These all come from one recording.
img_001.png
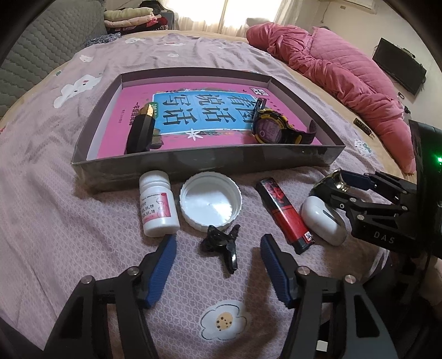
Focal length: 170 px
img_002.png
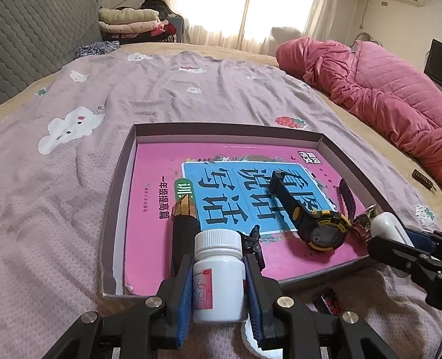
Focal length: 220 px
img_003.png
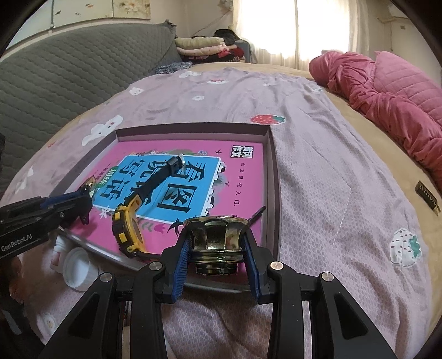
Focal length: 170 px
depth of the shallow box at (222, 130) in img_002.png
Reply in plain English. Roughly 30.1 cm.
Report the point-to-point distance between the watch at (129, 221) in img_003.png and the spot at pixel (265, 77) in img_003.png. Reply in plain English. The distance is about 77.5 cm.
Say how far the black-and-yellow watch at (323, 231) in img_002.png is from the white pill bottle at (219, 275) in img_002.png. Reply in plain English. It's about 11.6 cm.
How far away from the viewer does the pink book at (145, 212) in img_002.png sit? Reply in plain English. About 18.9 cm from the camera.
